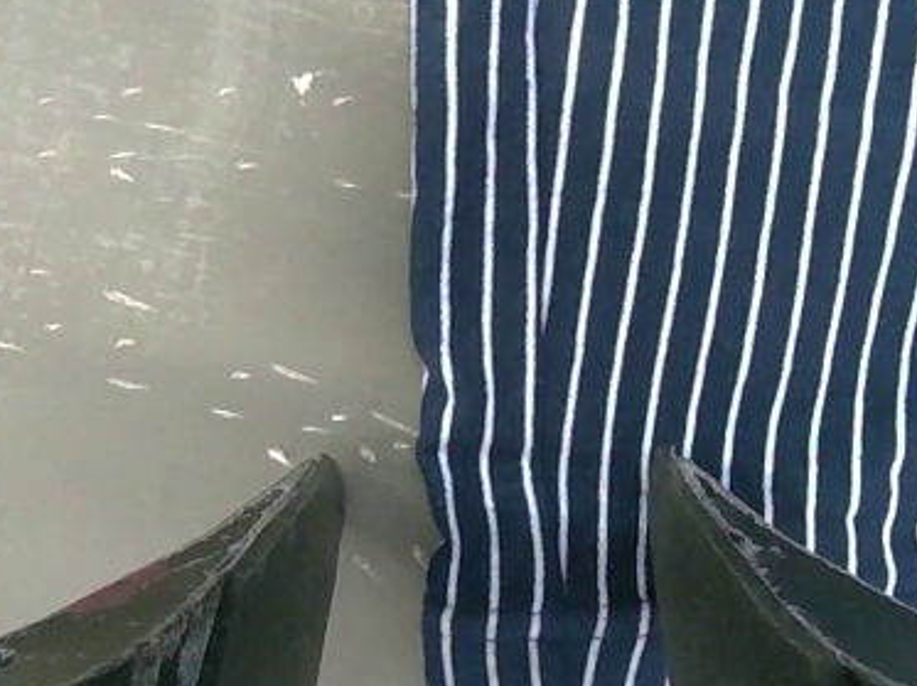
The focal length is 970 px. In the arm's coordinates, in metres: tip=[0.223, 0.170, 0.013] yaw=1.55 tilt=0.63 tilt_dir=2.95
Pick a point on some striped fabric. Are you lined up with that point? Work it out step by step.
Striped fabric: pixel (859, 84)
Going straight down, the gripper lands at: (494, 480)
Gap right in the picture ~ 0.052 m
Gap up in the picture ~ 0.059 m
Picture right, in the arm's axes = (cos(yaw), sin(yaw)) = (cos(1.55), sin(1.55)) = (0.021, 1.000)
Picture up, in the arm's axes = (-sin(yaw), cos(yaw)) = (-1.000, 0.021)
Move = gap right * picture right + gap up * picture up = 0.052 * (0.021, 1.000) + 0.059 * (-1.000, 0.021) = (-0.058, 0.053) m
Goal = tip + move = (0.223, 0.170) + (-0.058, 0.053) = (0.165, 0.223) m
Distance to move = sqrt((-0.058)**2 + 0.053**2) = 0.079 m
Lined up (within 0.02 m)? 0.079 >= 0.02, so no
